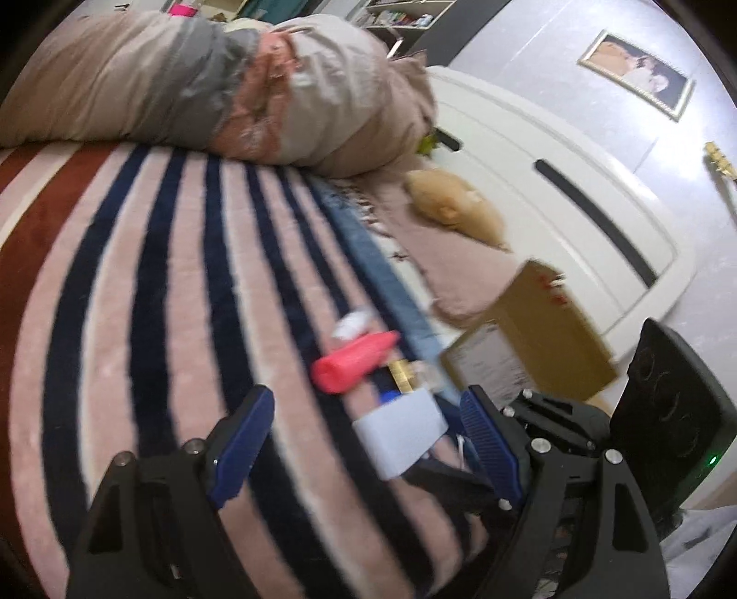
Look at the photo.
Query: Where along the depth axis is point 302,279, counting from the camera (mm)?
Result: 310 mm
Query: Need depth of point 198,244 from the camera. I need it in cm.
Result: 24.9 cm
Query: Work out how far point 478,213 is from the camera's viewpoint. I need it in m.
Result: 0.545 m
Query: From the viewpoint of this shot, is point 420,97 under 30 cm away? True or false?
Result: false
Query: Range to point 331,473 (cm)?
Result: 17.7 cm
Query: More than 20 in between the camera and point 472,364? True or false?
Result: false
